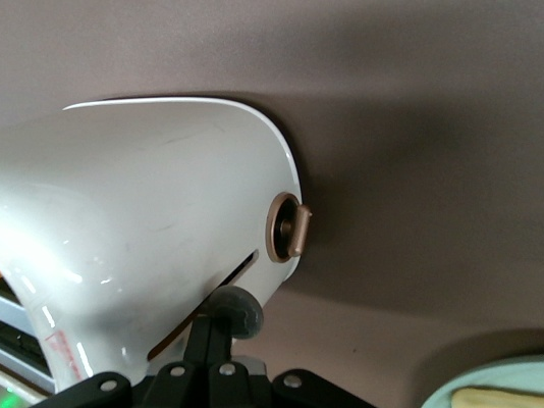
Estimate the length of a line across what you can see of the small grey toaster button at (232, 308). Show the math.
True span: about 2.3 cm
Opposite edges: (211, 295), (260, 326)
Span in pixels = sqrt((260 - 211)^2 + (326 - 295)^2) = 58 px
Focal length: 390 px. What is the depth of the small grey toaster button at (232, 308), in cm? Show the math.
Distance = focal length * true span / span in pixels = 390 * 2.3 / 58 = 15.5 cm
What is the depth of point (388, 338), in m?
0.264
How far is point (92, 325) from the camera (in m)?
0.133
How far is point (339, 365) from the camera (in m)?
0.296
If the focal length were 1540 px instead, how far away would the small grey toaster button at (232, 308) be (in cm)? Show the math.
Distance = focal length * true span / span in pixels = 1540 * 2.3 / 58 = 61.1 cm
